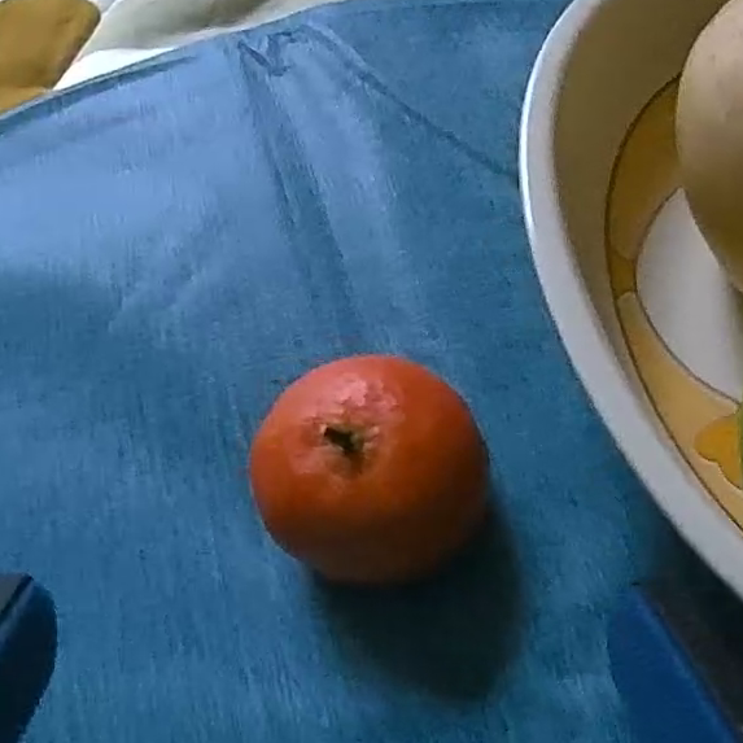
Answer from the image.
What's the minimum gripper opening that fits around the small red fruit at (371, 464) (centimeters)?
3.8 cm.
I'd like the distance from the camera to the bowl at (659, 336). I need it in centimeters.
14.5 cm.
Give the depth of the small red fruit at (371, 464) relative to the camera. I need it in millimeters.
118 mm.
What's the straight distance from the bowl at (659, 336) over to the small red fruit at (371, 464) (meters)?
0.067 m.
